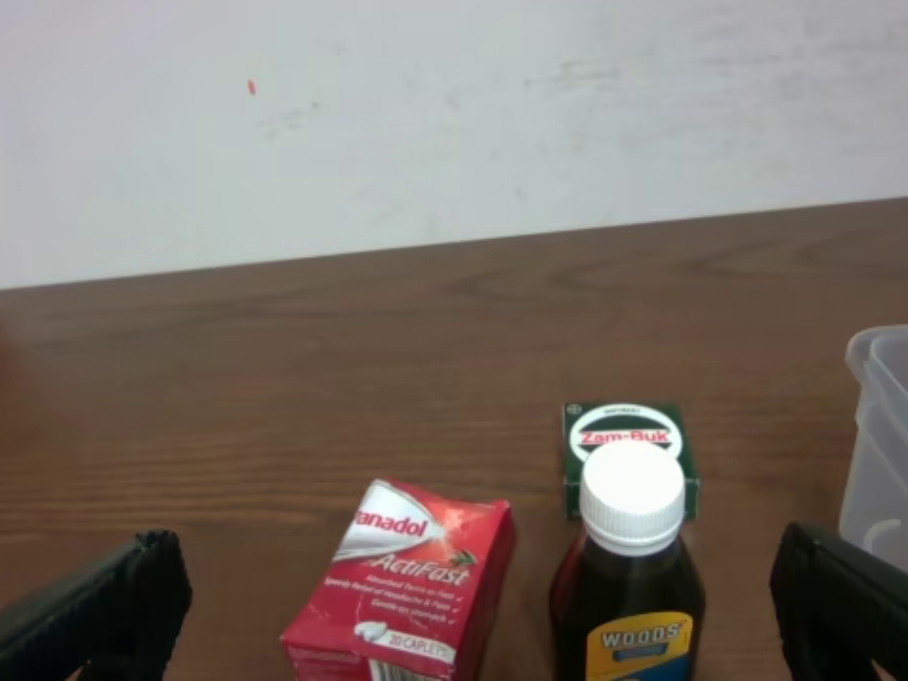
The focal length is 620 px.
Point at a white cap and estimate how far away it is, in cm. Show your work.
Position in the image: (632, 491)
Edge pixels: (632, 441), (632, 554)
Size in pixels = 554 - 441 = 113 px
True size: about 3.3 cm
Distance = focal length * true size / size in pixels = 620 * 3.3 / 113 = 18.1 cm
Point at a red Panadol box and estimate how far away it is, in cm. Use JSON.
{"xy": [393, 620], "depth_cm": 23.5}
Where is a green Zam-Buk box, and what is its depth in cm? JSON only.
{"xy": [598, 422], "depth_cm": 32.9}
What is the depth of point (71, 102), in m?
0.55
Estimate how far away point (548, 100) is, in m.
0.54
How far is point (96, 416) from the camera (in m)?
0.44
